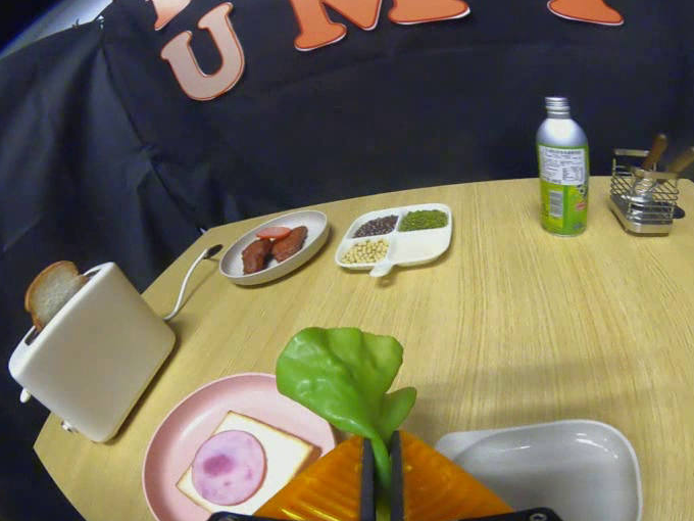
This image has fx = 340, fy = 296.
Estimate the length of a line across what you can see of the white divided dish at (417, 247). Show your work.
Physical span ≈ 16.8 cm
Opposite edges: (335, 252), (452, 228)
Span in pixels = √((452 - 335)² + (252 - 228)²) = 119 px
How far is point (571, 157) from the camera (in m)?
0.287
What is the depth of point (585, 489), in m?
0.151
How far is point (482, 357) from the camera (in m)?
0.281
